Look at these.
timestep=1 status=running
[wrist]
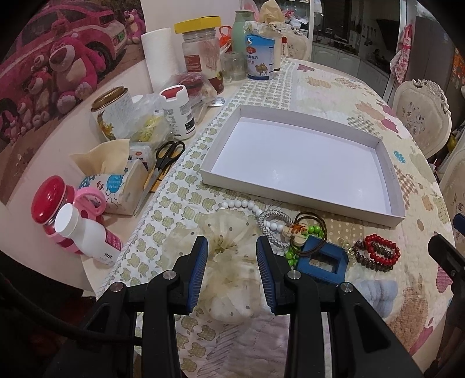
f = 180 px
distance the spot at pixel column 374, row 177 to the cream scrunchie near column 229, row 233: 292 mm.
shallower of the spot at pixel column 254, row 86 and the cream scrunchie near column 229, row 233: The cream scrunchie near column 229, row 233.
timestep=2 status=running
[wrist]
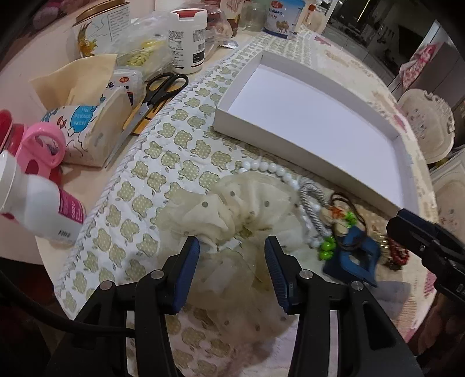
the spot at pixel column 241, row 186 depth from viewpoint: 136 mm.
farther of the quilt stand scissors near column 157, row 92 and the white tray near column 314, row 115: The white tray.
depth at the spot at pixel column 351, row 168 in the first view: 277 mm.
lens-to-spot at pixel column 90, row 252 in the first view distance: 166 mm.
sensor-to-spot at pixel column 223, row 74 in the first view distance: 549 mm.
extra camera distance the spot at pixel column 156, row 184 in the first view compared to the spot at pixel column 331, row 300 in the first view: 224 mm.
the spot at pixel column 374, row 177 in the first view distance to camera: 262 mm.
